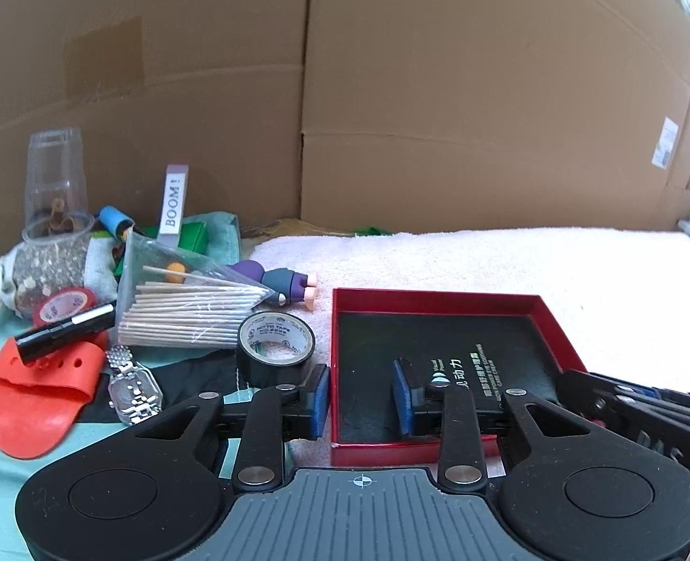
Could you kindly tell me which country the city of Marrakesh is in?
Morocco
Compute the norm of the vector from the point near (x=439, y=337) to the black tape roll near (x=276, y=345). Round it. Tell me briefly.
Around 0.08 meters, point to point.
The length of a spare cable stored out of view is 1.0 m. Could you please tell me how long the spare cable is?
The spare cable is 1.0 m long.
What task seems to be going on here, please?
The gripper seems to be sorting or moving small items near a shallow box.
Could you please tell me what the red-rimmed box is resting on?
A pale towel
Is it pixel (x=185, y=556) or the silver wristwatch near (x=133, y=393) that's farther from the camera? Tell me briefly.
Looks like the silver wristwatch near (x=133, y=393).
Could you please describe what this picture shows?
A black two-fingered gripper is in front of a shallow red-rimmed box on a pale towel, with a pile of assorted small items to the left and cardboard behind.
